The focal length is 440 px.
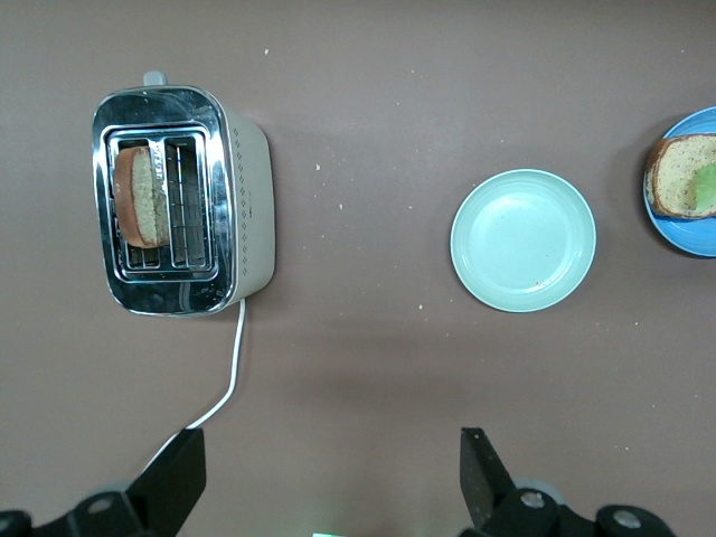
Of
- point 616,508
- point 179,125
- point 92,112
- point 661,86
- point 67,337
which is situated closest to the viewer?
point 616,508

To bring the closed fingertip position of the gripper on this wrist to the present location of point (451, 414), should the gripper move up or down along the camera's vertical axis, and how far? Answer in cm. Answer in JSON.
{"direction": "down", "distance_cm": 15.3}

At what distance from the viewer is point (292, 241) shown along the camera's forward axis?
0.64m

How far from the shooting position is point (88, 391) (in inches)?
27.29

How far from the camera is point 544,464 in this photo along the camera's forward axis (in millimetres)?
657

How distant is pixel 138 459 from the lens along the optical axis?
702 millimetres

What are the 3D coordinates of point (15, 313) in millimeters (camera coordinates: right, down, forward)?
(-553, 65, 685)

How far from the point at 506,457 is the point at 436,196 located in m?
0.41

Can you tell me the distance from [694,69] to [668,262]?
25.9cm

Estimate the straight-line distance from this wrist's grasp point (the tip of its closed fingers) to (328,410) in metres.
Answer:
0.53

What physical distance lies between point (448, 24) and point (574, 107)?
20.9 centimetres

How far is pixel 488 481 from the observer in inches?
4.55

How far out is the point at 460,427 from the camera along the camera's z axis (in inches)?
25.93

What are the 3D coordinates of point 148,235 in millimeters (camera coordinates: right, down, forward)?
(-219, -39, 442)

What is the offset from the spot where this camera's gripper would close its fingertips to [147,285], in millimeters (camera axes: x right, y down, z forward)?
(-225, -48, 309)

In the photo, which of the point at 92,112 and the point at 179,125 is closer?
the point at 179,125

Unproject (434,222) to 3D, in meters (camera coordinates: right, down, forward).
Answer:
(0.105, -0.073, 0.623)

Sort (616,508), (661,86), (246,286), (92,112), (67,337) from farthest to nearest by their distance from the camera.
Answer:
1. (67,337)
2. (92,112)
3. (661,86)
4. (246,286)
5. (616,508)

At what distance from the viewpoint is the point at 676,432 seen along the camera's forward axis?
637 millimetres

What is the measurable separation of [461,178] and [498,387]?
0.31 metres

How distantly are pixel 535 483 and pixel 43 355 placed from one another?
0.80m

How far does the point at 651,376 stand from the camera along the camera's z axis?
0.63 metres

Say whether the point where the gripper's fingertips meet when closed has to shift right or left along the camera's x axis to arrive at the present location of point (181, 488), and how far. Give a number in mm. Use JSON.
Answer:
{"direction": "left", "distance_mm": 45}

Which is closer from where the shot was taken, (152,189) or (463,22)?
(152,189)

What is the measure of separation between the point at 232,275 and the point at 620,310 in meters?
0.54

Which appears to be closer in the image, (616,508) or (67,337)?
(616,508)

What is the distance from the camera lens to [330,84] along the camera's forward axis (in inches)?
24.00
